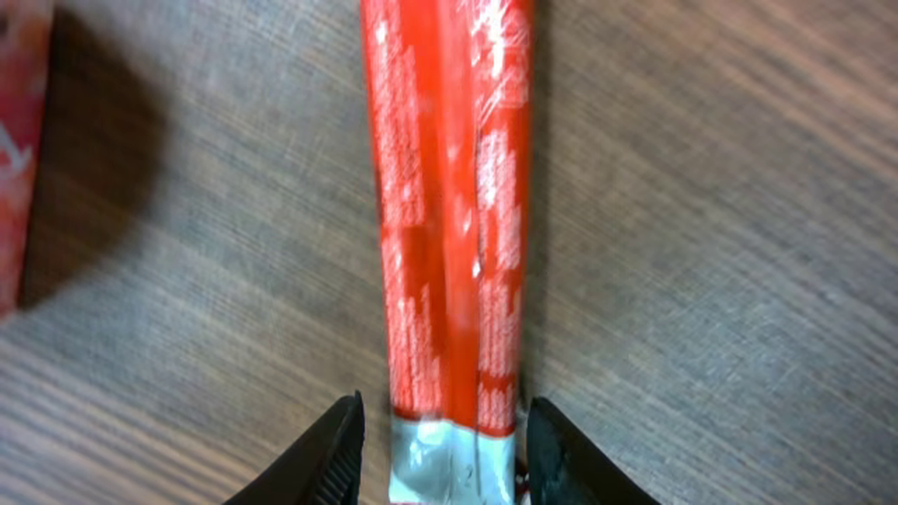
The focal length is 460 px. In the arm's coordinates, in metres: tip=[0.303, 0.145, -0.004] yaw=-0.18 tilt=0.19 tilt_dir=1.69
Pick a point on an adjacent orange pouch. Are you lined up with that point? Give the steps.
Adjacent orange pouch: at (446, 46)
Going straight down, the gripper lands at: (443, 418)
Gap right in the image ≈ 0.000 m
Gap up in the image ≈ 0.071 m
Image right, in the arm's axes = (cos(yaw), sin(yaw)) = (cos(-0.18), sin(-0.18)) = (0.984, -0.179)
Image up, in the arm's axes = (-sin(yaw), cos(yaw)) = (0.179, 0.984)
Move = gap right · image right + gap up · image up = 0.000 · (0.984, -0.179) + 0.071 · (0.179, 0.984) = (0.013, 0.070) m
New position = tip + move = (0.303, 0.145) + (0.013, 0.070) = (0.316, 0.215) m
Distance to move = √(0.013² + 0.070²) = 0.071 m
Lined up (within 0.02 m)? 0.071 ≥ 0.02, so no
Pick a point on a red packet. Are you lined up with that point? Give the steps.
Red packet: at (23, 139)
Going straight down, the gripper lands at: (443, 418)
Gap right in the image ≈ -0.085 m
Gap up in the image ≈ 0.056 m
Image right, in the arm's axes = (cos(yaw), sin(yaw)) = (cos(-0.18), sin(-0.18)) = (0.984, -0.179)
Image up, in the arm's axes = (-sin(yaw), cos(yaw)) = (0.179, 0.984)
Move = gap right · image right + gap up · image up = -0.085 · (0.984, -0.179) + 0.056 · (0.179, 0.984) = (-0.074, 0.070) m
New position = tip + move = (0.303, 0.145) + (-0.074, 0.070) = (0.229, 0.215) m
Distance to move = √((-0.074)² + 0.070²) = 0.102 m
Lined up (within 0.02 m)? 0.102 ≥ 0.02, so no
